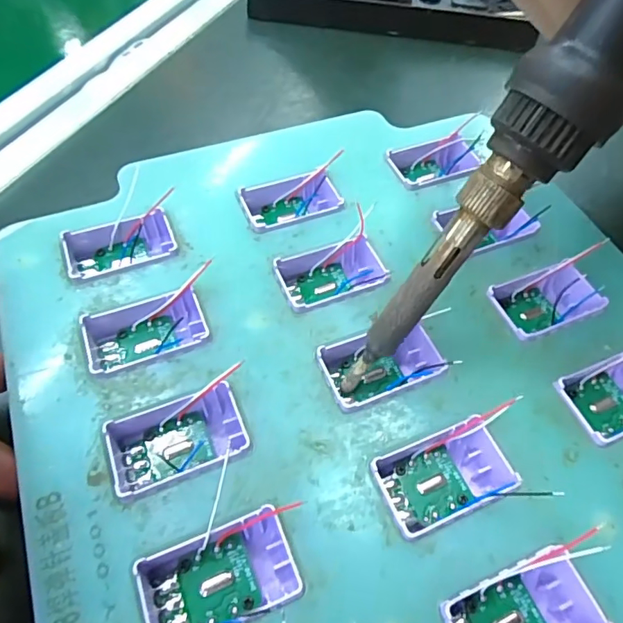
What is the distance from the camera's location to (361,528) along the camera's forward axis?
0.110 metres

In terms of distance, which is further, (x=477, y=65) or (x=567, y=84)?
(x=477, y=65)

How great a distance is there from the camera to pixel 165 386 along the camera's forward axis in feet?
0.413

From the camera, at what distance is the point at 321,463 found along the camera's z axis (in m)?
0.118

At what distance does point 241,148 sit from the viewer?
176 mm

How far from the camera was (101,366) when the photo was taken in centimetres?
13.6

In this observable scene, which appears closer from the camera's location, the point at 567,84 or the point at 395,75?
the point at 567,84

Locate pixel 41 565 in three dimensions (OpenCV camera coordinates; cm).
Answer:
(-5.5, 5.2, 10.3)

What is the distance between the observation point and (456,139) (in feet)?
0.605

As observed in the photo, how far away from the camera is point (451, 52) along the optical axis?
276 millimetres

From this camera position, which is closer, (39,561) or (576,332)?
(39,561)

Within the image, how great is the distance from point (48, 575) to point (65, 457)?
2.4cm

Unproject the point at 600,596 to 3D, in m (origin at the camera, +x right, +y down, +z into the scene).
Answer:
(0.061, 0.060, 0.105)

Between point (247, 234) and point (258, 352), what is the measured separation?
4.2 cm

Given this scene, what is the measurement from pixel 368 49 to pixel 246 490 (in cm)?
25.0

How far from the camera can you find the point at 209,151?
0.175 m

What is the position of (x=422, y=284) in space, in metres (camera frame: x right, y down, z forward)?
(0.026, -0.006, 0.117)

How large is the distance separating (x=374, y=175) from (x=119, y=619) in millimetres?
146

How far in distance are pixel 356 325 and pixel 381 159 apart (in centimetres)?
7.2

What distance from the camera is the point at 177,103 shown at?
0.800 feet

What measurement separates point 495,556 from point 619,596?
0.026 meters

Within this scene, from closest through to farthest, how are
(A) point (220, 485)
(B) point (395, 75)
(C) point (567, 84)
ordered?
(C) point (567, 84)
(A) point (220, 485)
(B) point (395, 75)

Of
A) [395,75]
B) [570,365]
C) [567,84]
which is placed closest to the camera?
[567,84]
